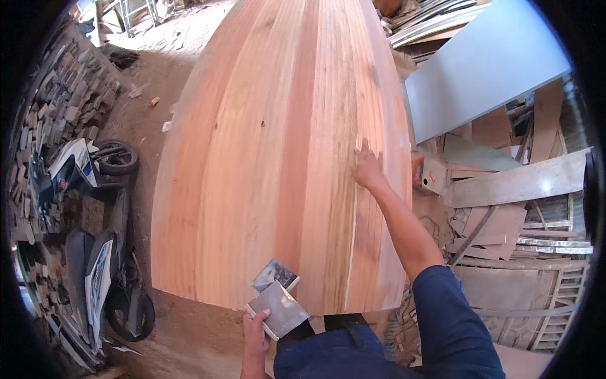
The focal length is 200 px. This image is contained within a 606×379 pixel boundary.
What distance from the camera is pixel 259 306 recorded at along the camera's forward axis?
0.374 metres

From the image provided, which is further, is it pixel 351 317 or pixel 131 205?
pixel 131 205

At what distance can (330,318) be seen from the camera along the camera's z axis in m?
0.682

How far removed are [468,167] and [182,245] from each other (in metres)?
2.001

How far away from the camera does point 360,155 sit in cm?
48.7

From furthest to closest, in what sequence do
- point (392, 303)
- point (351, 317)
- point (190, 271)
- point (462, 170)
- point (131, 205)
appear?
point (462, 170) → point (131, 205) → point (351, 317) → point (392, 303) → point (190, 271)

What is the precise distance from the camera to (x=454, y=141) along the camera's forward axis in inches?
51.11

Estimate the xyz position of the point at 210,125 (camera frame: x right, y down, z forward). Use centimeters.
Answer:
(-28.6, -22.1, 53.3)

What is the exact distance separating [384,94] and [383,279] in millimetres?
659

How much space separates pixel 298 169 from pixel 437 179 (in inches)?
43.04

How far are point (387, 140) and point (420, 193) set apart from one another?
33.22 inches

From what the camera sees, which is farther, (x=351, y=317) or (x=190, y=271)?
(x=351, y=317)

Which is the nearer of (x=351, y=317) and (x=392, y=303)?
(x=392, y=303)

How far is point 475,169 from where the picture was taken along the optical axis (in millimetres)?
1176

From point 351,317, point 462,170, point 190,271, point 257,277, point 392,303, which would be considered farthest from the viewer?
point 462,170

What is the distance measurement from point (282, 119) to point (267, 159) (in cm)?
13.9

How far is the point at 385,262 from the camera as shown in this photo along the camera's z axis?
0.550m

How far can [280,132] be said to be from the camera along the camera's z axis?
56.2 cm

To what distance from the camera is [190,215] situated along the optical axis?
501mm

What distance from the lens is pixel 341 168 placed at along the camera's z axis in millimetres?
570

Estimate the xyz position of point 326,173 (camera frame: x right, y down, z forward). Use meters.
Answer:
(0.073, -0.066, 0.562)

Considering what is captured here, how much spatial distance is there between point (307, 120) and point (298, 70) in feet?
0.707

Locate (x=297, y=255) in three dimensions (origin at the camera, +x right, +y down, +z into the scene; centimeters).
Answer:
(-1.0, 16.5, 52.4)
